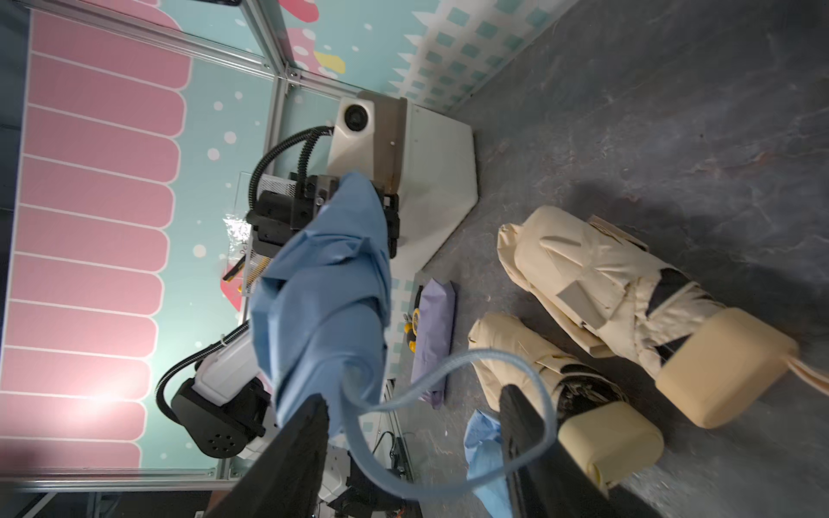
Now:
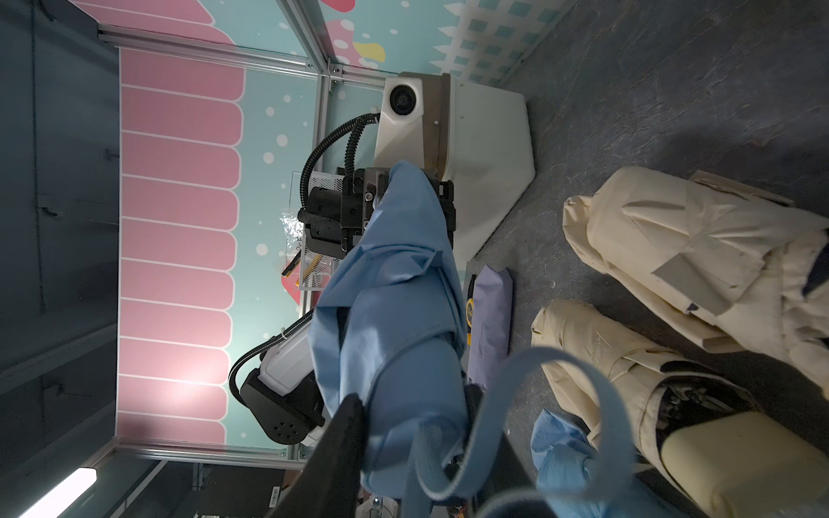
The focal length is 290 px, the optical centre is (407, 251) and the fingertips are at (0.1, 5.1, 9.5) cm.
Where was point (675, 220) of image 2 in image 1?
[574, 254]
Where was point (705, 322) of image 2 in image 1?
[592, 333]
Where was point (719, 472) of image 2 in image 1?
[593, 447]
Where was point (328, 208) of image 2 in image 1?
[278, 211]
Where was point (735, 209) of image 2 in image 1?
[611, 249]
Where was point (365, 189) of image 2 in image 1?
[316, 194]
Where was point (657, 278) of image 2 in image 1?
[559, 299]
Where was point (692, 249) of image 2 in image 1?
[583, 277]
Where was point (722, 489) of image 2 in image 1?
[594, 459]
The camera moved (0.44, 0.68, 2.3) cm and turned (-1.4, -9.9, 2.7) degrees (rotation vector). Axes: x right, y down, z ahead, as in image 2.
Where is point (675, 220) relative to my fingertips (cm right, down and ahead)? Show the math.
Match in image 1: (574, 254)
Lens distortion: small
With the camera's turn undone = (574, 254) rotated by (1.4, 9.9, -2.7) degrees = (649, 237)
Parallax in x = 649 − 675 = -26 px
Pixels from centre = 649 − 407 = 242 px
Depth = (focal length × move right − pixels from centre × move ahead) ÷ parallax = (290 × 0.44 − 242 × 2.3) ÷ (-26) = (127.6 − 556.6) ÷ (-26) = -429 ÷ (-26) = 16.5 cm
Right of the camera ≈ 15.3 cm
Down from the camera ≈ -1.6 cm
From the fingertips = (right, down, depth) − fingertips = (15.3, -1.6, 16.5) − (0.1, 5.1, 9.5) = (15.2, -6.7, 7.0) cm
Would the fingertips close on that exact spot? no
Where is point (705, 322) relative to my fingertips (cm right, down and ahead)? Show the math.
Match in image 1: (592, 333)
Lens distortion: small
With the camera's turn undone = (592, 333) rotated by (1.4, 9.9, -2.7) degrees = (675, 325)
Parallax in x = 675 − 705 = -30 px
Pixels from centre = 675 − 407 = 268 px
Depth = (focal length × move right − pixels from centre × move ahead) ÷ parallax = (290 × 0.44 − 268 × 2.3) ÷ (-30) = (127.6 − 616.4) ÷ (-30) = -488.8 ÷ (-30) = 16.3 cm
Right of the camera ≈ 16.8 cm
Down from the camera ≈ 3.8 cm
From the fingertips = (right, down, depth) − fingertips = (16.8, 3.8, 16.3) − (0.1, 5.1, 9.5) = (16.7, -1.3, 6.8) cm
Would the fingertips close on that exact spot? no
